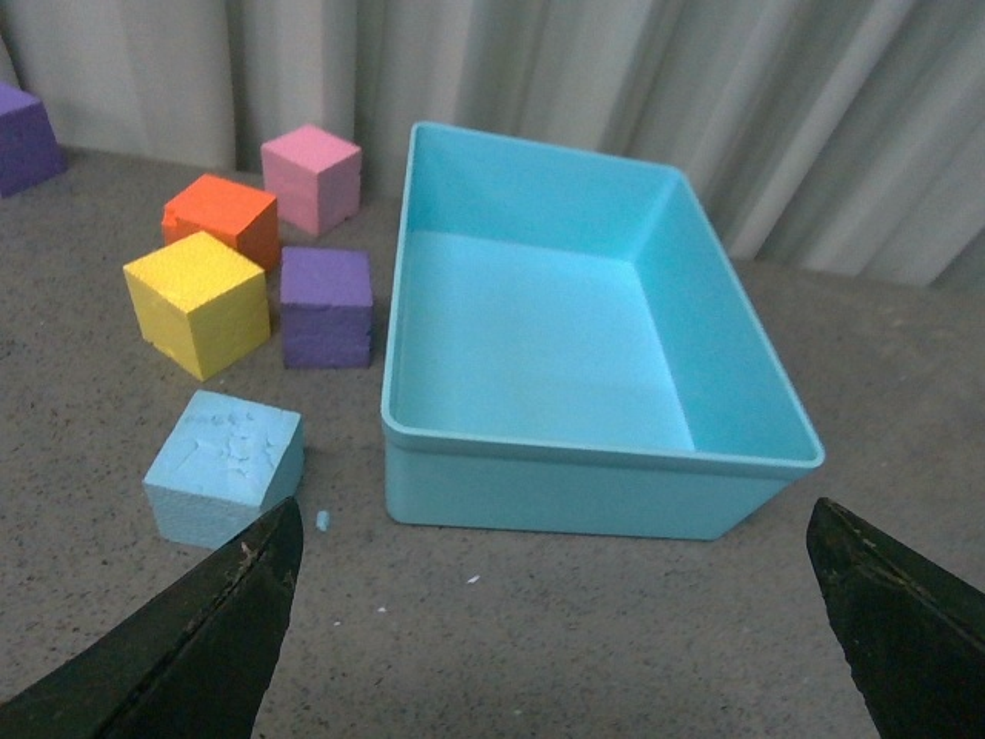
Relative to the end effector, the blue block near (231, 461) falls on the left.
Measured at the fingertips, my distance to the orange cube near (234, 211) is 41.2 centimeters.
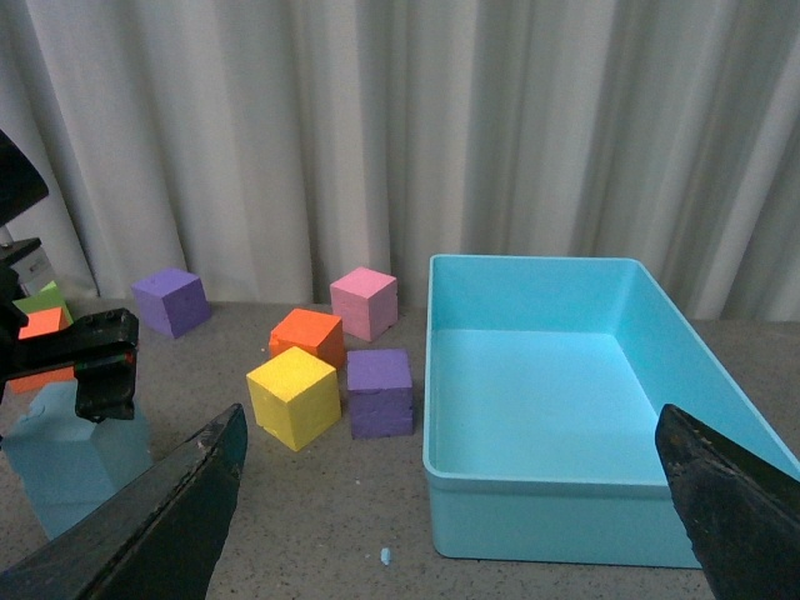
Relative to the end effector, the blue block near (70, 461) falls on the left.
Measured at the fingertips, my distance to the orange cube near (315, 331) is 43.3 centimeters.
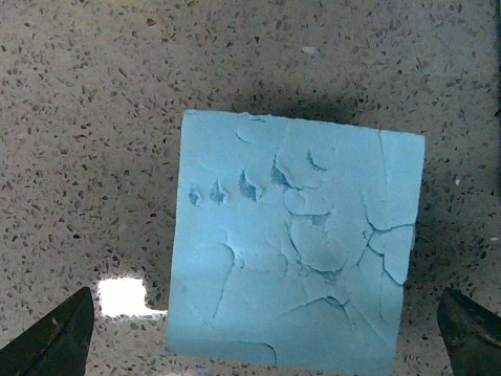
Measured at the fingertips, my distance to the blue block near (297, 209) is 2.3 centimeters.
